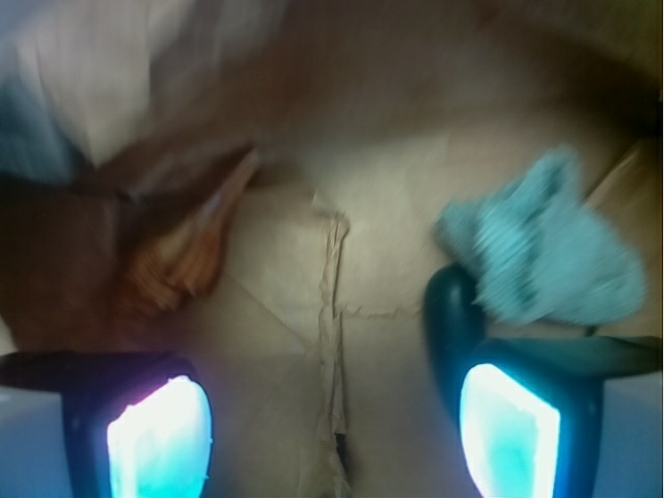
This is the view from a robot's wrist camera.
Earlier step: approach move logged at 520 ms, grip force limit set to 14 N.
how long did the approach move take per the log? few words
520 ms
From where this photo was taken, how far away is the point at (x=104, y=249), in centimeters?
About 13.9 centimetres
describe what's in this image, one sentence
A blurry wrist-camera view of two brightly lit gripper fingers over a creased brown surface, with a crumpled teal cloth and a dark elongated object on the right and a ridged orange-brown object on the left.
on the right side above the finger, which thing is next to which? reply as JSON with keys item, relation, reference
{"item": "dark elongated object", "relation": "next to", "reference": "teal cloth"}
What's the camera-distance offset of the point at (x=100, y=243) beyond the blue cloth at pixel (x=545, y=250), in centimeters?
About 4.5 centimetres
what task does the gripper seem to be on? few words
probably picking up loose items
